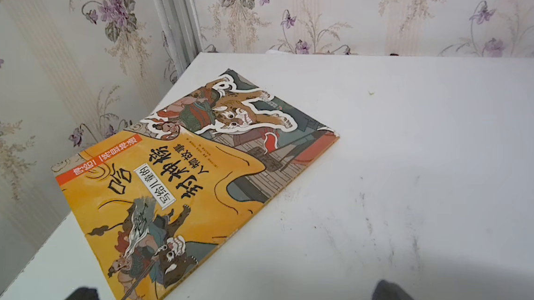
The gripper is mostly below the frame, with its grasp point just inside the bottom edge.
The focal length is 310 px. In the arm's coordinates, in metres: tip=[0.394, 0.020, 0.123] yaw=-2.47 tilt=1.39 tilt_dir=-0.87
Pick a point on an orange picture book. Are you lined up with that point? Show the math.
Orange picture book: at (170, 185)
Where the gripper would land if it went straight down: below the picture
Error right in the picture: about -0.080 m
Error up in the picture: about 0.150 m
Picture right, in the arm's axes = (cos(yaw), sin(yaw)) = (cos(-2.47), sin(-2.47)) = (-0.783, -0.622)
Picture up, in the arm's axes = (-sin(yaw), cos(yaw)) = (0.622, -0.783)
Move = error right * picture right + error up * picture up = -0.080 * (-0.783, -0.622) + 0.150 * (0.622, -0.783) = (0.156, -0.068) m
Target = tip + move = (0.394, 0.020) + (0.156, -0.068) = (0.550, -0.048) m
Distance to move = sqrt(0.156^2 + (-0.068)^2) = 0.170 m
Lined up (within 0.02 m)? 0.170 >= 0.02, so no
